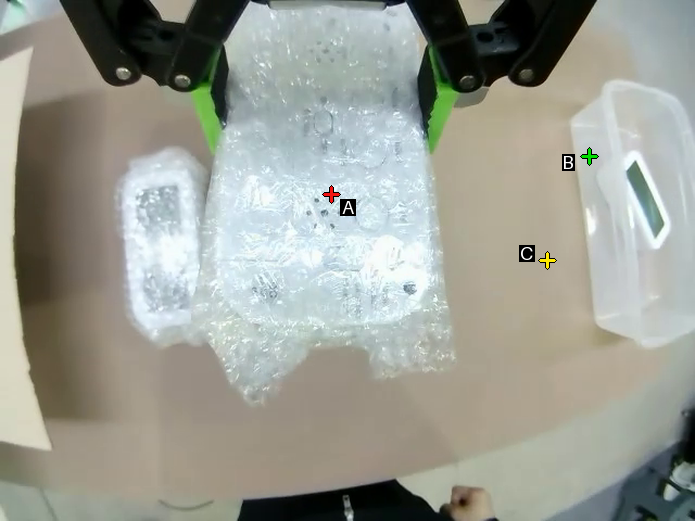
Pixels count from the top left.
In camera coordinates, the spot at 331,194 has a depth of 117 mm.
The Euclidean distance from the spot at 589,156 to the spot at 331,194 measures 447 mm.
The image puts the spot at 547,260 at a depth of 444 mm.
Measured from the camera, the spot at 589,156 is 422 mm away.
